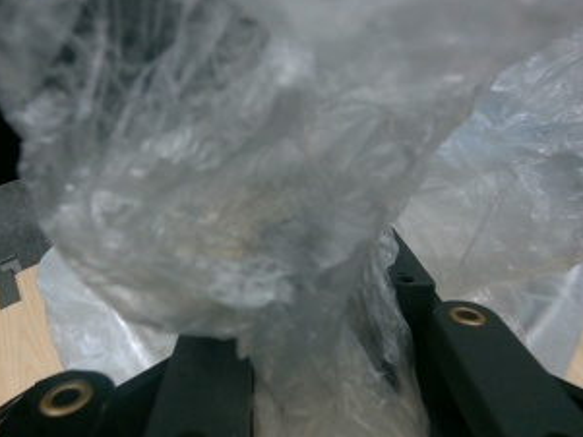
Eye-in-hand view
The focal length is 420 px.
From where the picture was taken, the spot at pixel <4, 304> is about 17 in away.
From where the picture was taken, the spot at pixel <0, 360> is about 15 in away.
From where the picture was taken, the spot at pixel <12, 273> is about 18 in away.
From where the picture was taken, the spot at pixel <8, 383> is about 15 in away.
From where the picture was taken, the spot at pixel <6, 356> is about 15 in away.
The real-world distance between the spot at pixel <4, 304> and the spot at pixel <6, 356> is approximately 2 in.
